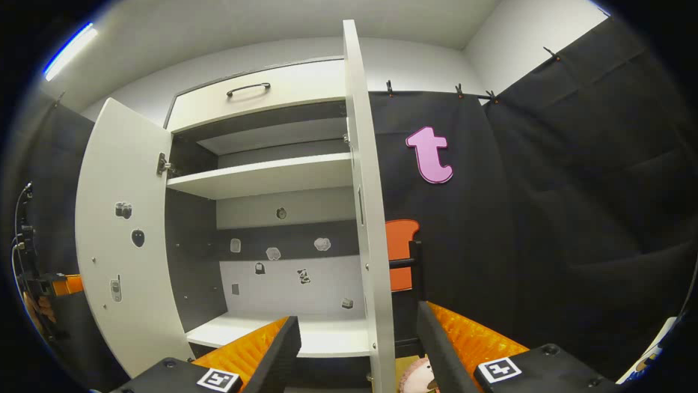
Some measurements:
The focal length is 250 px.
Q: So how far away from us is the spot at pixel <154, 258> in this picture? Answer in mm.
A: 317 mm
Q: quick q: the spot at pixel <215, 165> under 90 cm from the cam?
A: yes
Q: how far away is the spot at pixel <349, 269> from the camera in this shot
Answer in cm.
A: 58.2 cm
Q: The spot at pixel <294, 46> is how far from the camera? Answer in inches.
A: 53.1 in
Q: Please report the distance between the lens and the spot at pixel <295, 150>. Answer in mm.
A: 621 mm
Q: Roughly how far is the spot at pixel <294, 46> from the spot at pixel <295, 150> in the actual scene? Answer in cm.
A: 131.6 cm
